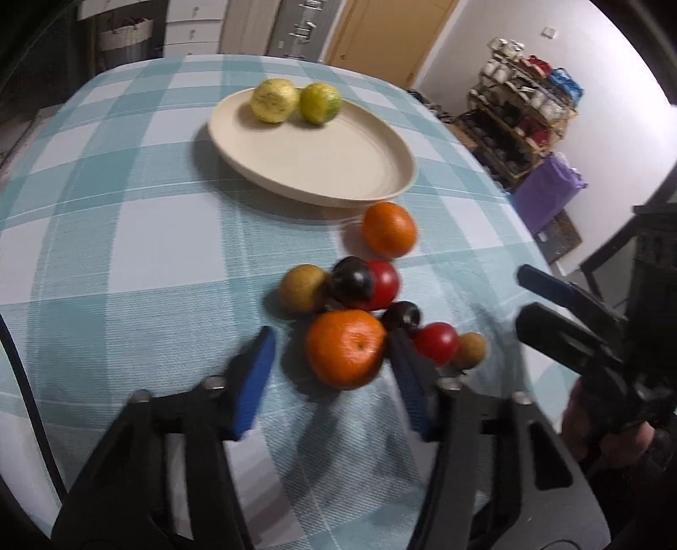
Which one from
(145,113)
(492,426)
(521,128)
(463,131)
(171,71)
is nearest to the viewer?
(492,426)

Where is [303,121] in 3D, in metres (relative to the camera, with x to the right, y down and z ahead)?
(-0.032, -0.160, 0.258)

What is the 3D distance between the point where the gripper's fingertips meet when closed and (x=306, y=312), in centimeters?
1.7

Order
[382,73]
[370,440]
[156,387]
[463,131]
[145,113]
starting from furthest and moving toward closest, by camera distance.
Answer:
1. [382,73]
2. [463,131]
3. [145,113]
4. [370,440]
5. [156,387]

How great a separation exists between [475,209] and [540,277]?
0.171 m

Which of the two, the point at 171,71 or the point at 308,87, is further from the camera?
the point at 171,71

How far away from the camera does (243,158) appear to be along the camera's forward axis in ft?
0.638

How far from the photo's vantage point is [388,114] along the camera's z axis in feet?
1.250

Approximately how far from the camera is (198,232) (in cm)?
15.5

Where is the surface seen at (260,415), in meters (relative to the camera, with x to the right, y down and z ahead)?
(-0.036, 0.076, 0.113)

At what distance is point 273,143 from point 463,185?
26.2 centimetres

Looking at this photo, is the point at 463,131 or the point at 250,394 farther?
the point at 463,131

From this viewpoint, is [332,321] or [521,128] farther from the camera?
[521,128]

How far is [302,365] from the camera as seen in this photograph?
5.31 inches

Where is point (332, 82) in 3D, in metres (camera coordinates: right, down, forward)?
(0.000, -0.340, 0.398)

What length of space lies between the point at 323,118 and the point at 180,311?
0.764 ft

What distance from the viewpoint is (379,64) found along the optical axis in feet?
6.288

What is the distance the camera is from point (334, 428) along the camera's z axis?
0.121 meters

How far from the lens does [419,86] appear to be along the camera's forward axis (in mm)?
2165

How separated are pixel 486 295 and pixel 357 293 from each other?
16.6 centimetres

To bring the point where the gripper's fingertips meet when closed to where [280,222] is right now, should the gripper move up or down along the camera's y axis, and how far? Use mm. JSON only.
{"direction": "up", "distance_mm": 65}

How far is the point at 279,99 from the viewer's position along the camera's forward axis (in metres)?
0.207

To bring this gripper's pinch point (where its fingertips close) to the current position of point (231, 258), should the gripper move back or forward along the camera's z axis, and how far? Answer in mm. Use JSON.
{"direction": "forward", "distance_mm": 24}

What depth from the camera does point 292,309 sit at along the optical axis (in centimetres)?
13.6

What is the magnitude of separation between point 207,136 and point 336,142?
0.133 meters

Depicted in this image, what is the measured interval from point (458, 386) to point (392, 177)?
21.5cm

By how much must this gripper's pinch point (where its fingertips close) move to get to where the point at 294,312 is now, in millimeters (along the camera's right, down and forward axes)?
(-20, -10, 6)
